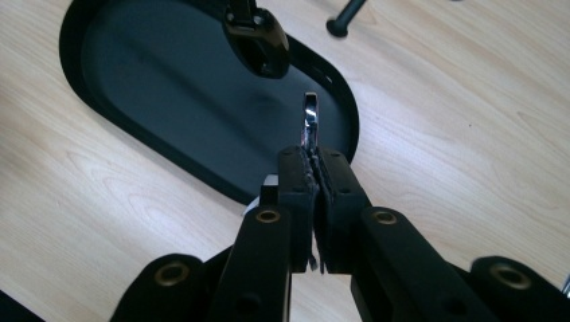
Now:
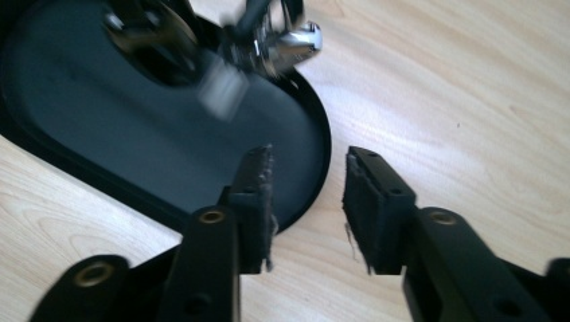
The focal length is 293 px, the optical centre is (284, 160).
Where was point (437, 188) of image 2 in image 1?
[447, 178]
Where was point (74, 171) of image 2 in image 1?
[135, 139]
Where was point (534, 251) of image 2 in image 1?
[530, 241]
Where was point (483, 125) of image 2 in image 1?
[492, 127]
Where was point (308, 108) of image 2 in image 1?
[339, 100]
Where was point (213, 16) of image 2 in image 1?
hidden
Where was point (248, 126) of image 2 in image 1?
[286, 112]
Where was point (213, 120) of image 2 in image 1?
[256, 104]
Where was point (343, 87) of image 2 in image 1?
[371, 85]
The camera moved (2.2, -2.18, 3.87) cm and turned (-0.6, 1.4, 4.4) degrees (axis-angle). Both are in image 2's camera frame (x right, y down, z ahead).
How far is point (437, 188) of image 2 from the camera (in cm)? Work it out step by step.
Match in image 1: (447, 178)
Lens distortion: small
Corrected for the turn = (447, 178) rotated by (0.6, -1.4, -4.4) degrees = (438, 163)
Shift in y = 163 - 188 = -25 px
Pixels from centre = 163 - 160 = 3 px
Depth = (focal length * move down - pixels from centre * move ahead) / shift = (293 * (-2.18) - 3 * 3.87) / (-25) = (-638.74 - 11.61) / (-25) = -650.35 / (-25) = 26.0 cm
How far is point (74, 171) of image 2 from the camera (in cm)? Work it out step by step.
Match in image 1: (135, 139)
Lens distortion: small
Corrected for the turn = (135, 139) rotated by (0.6, -1.4, -4.4) degrees = (124, 148)
Shift in x = 124 - 74 = 50 px
Pixels from centre = 124 - 284 = -160 px
Depth = (focal length * move right - pixels from centre * move ahead) / shift = (293 * 2.2 - (-160) * 3.87) / 50 = (644.6 - (-619.2)) / 50 = 1263.8 / 50 = 25.3 cm
